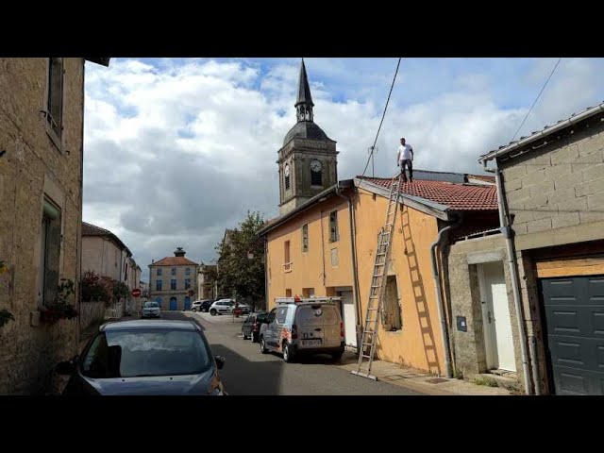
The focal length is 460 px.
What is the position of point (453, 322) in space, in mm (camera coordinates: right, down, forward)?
(3318, 2098, 10133)

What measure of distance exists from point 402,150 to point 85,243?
28575 mm

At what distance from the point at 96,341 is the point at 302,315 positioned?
810cm

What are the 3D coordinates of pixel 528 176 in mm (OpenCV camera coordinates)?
(3978, -889, 8141)

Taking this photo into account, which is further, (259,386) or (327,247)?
(327,247)

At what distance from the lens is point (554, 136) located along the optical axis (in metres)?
7.57

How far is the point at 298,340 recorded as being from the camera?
43.1 ft

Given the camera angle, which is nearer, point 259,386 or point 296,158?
point 259,386

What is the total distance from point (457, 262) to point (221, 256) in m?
27.8

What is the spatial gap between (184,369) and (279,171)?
177ft

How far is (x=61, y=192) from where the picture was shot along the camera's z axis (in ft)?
29.4

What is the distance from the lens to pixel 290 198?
53031 millimetres

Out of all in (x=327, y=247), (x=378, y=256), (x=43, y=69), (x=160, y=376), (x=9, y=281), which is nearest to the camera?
(x=160, y=376)

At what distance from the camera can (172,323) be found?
618 cm

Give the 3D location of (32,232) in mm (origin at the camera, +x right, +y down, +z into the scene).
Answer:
(-4064, 93, 6977)

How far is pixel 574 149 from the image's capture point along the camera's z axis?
23.9ft

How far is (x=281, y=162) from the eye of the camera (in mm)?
57594

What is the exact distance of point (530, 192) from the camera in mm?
8062

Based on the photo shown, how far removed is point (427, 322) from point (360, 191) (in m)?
5.08

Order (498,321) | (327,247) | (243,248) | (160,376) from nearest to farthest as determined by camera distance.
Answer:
(160,376), (498,321), (327,247), (243,248)

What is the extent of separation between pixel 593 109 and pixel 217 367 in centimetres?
639

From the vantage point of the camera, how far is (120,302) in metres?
41.6

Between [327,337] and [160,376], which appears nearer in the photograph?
[160,376]
